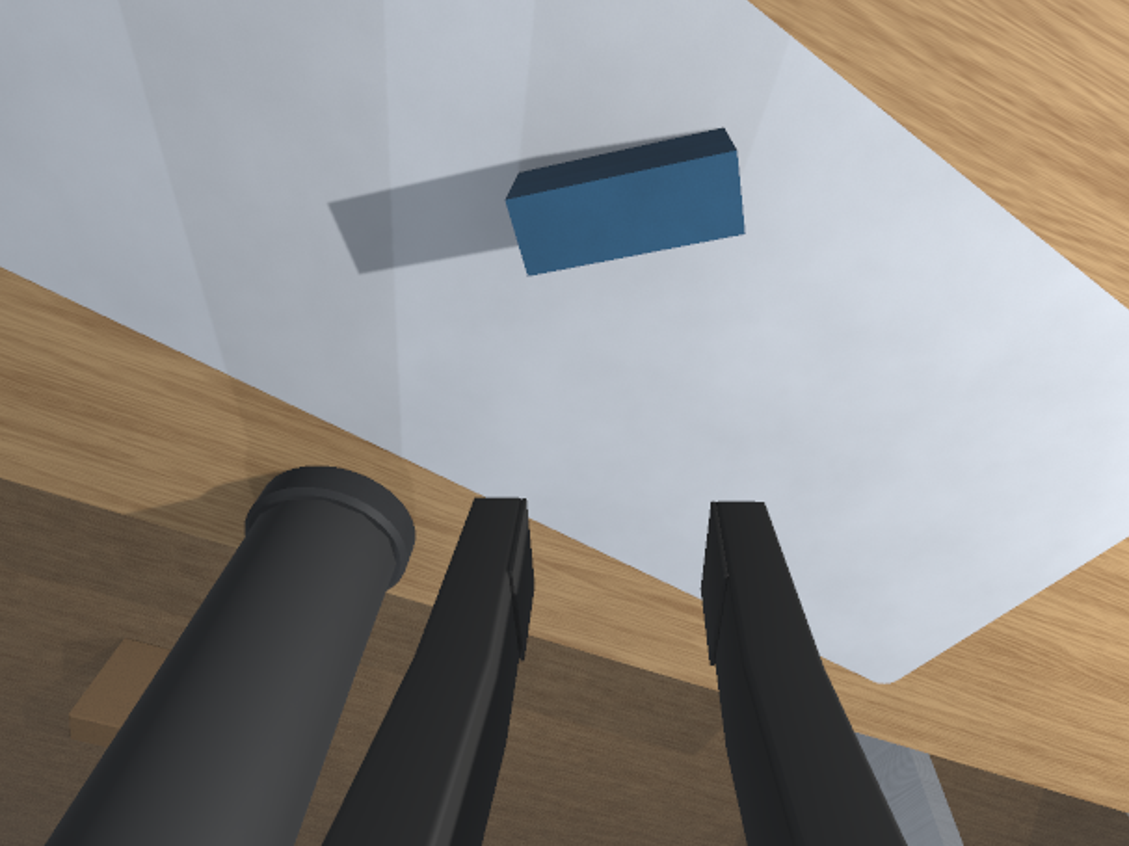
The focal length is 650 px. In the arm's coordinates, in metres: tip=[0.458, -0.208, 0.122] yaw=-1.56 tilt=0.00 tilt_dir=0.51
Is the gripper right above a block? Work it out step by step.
Block: at (627, 203)
Going straight down, the gripper lands at: (622, 218)
Offset right in the picture: about 0.002 m
Offset up in the picture: about 0.005 m
Picture right, in the arm's axes = (cos(yaw), sin(yaw)) = (cos(-1.56), sin(-1.56)) = (0.011, -1.000)
Picture up, in the arm's axes = (-sin(yaw), cos(yaw)) = (1.000, 0.011)
Move = offset right * picture right + offset up * picture up = 0.002 * (0.011, -1.000) + 0.005 * (1.000, 0.011) = (0.005, -0.002) m
Goal = tip + move = (0.458, -0.208) + (0.005, -0.002) = (0.463, -0.210) m
Distance to move = sqrt(0.005^2 + (-0.002)^2) = 0.005 m
Lined up (within 0.02 m)? 0.005 < 0.02, so yes
